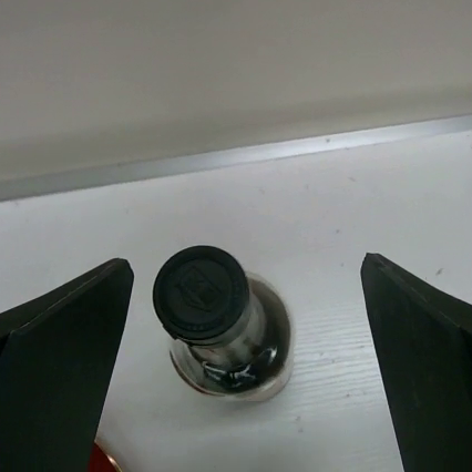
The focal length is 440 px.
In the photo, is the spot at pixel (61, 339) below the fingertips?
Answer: yes
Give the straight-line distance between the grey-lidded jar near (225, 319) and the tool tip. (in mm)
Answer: 21 millimeters
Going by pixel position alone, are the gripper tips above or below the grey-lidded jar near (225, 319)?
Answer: above
